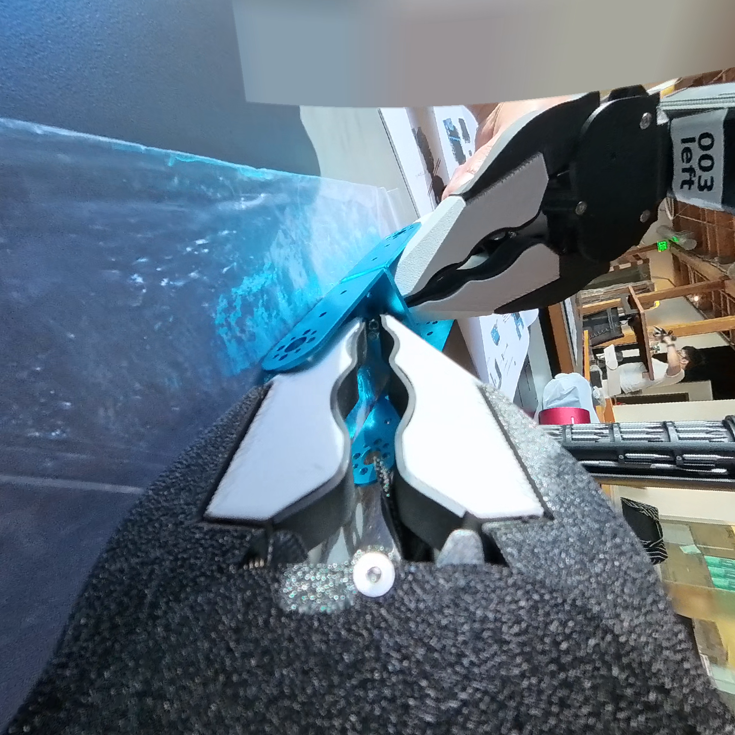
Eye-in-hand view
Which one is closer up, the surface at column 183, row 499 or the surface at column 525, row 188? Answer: The surface at column 183, row 499
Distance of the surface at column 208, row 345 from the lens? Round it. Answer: Roughly 10 centimetres
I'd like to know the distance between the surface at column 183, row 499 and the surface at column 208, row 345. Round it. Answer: Roughly 5 centimetres
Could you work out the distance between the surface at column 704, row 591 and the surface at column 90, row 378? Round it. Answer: Roughly 544 centimetres
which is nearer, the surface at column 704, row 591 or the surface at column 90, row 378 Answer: The surface at column 90, row 378
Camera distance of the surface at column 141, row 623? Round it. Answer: Roughly 5 centimetres
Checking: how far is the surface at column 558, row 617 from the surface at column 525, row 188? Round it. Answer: Roughly 16 centimetres
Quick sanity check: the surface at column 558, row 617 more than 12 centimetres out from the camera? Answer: No
